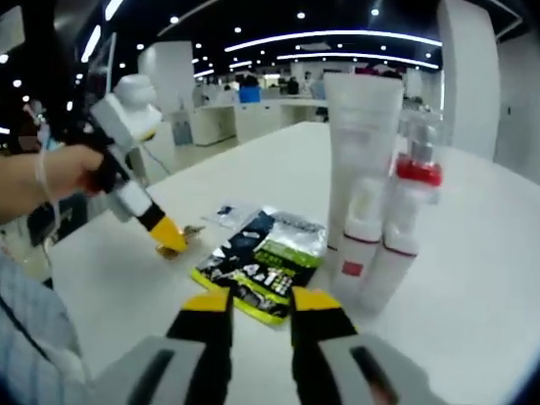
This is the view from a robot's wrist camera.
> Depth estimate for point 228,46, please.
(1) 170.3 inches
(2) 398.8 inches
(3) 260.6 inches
1
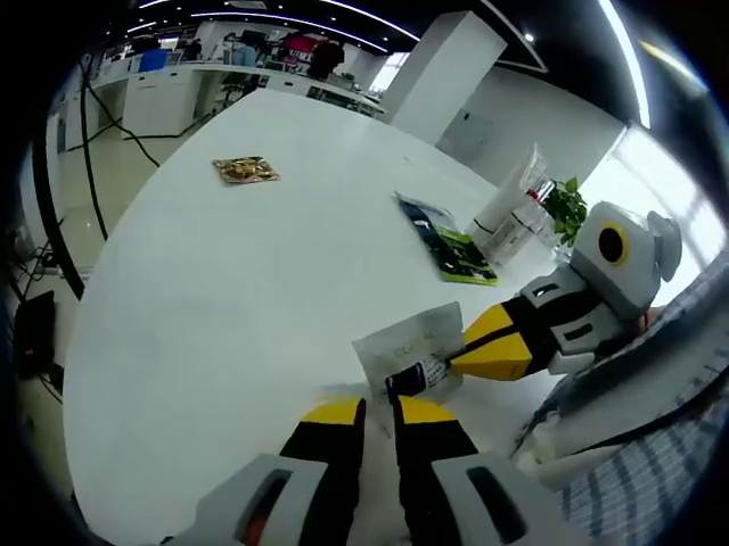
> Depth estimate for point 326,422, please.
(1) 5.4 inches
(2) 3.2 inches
2
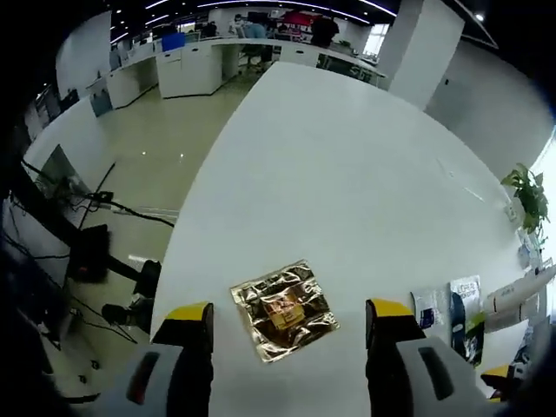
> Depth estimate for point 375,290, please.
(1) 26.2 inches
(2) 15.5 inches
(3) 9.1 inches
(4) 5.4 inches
4
